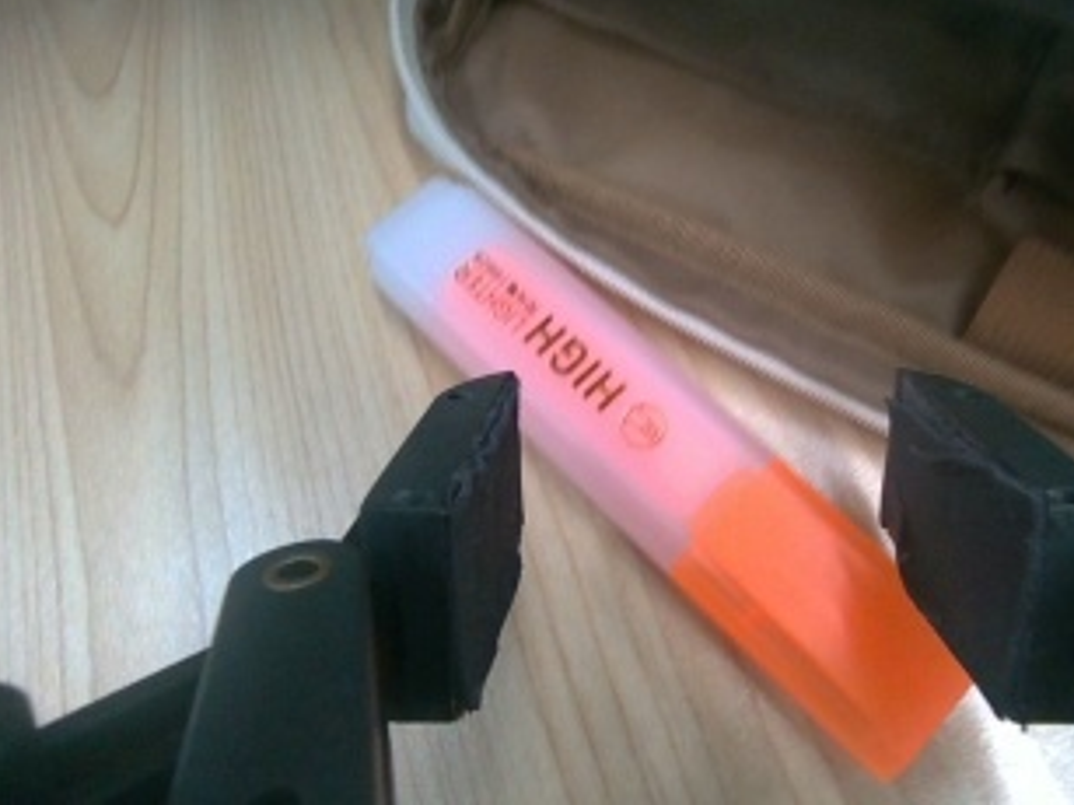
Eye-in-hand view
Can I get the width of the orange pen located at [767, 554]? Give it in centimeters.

Close to 2.3 cm.

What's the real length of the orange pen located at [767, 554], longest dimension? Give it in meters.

About 0.118 m, I think.

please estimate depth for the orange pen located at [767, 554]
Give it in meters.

0.106 m from the camera.

